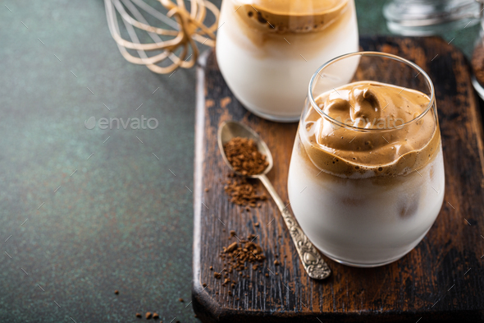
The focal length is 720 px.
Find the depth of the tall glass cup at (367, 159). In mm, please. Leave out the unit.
360
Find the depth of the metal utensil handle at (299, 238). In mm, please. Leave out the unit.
444
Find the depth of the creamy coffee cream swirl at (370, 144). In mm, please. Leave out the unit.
359
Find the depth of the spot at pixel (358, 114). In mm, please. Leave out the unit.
372
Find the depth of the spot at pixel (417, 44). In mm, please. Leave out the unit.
564
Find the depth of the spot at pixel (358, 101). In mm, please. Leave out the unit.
374
